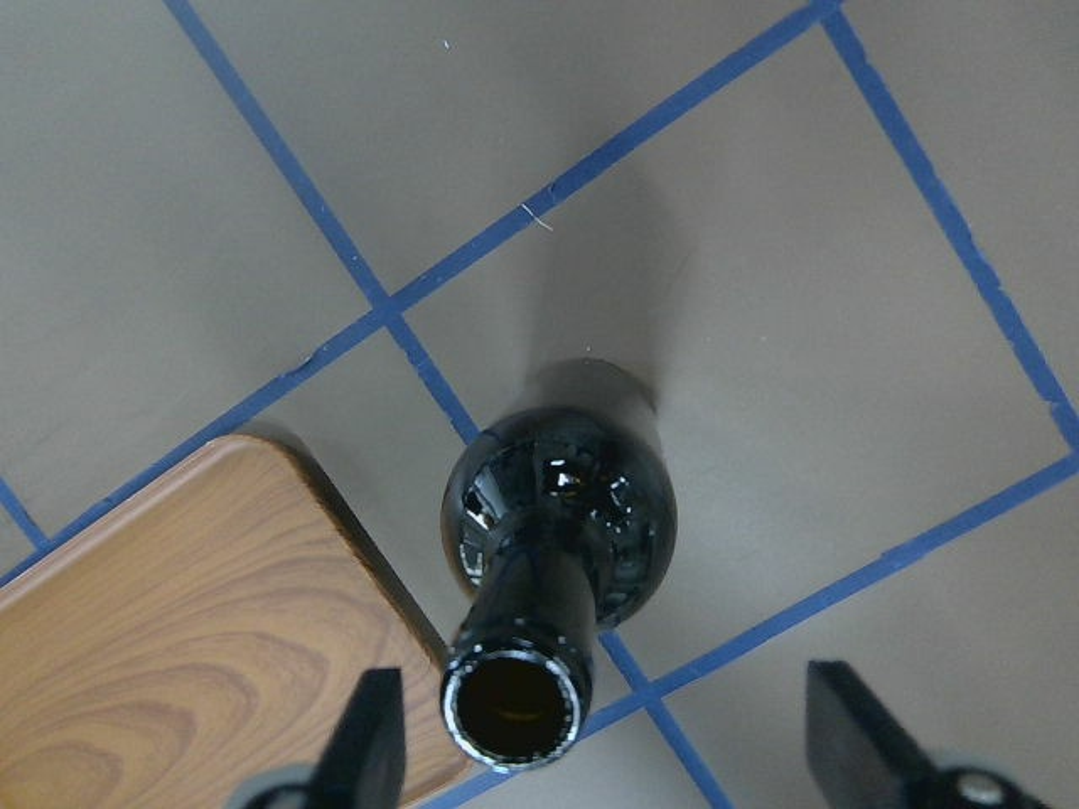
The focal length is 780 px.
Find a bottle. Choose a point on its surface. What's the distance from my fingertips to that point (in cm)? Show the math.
Where the fingertips would meet: pixel (602, 692), depth: about 16.0 cm
Bottle: pixel (560, 518), depth: about 20.1 cm
Ahead = object depth - fingertip depth = 20.1 - 16.0 = 4.1 cm
Right of the fingertips: about -0.8 cm
Down from the fingertips: about -2.9 cm
Distance = sqrt(ahead^2 + right^2 + down^2) = sqrt(4.1^2 + (-0.8)^2 + (-2.9)^2) = 5.1 cm
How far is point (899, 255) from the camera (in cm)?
35.5
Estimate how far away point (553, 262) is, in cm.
37.3
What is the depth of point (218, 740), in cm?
44.3
